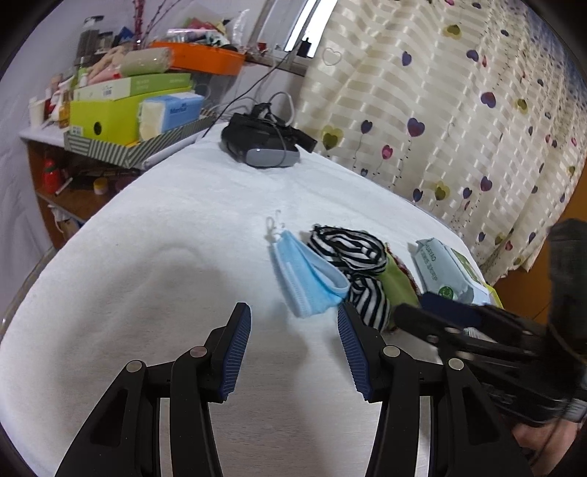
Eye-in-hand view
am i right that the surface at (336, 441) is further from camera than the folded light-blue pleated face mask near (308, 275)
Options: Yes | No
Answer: No
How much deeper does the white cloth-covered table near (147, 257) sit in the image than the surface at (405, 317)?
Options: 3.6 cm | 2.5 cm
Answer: 3.6 cm
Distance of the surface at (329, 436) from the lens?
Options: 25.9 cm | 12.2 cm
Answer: 12.2 cm
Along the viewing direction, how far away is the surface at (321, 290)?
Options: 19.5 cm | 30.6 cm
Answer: 19.5 cm
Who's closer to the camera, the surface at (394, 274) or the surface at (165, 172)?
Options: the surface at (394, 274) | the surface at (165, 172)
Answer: the surface at (394, 274)
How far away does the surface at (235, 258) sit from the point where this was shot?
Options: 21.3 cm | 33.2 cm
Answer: 21.3 cm
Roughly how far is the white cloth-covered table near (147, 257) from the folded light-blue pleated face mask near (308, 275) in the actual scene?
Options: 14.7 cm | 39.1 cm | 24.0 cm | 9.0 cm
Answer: 14.7 cm
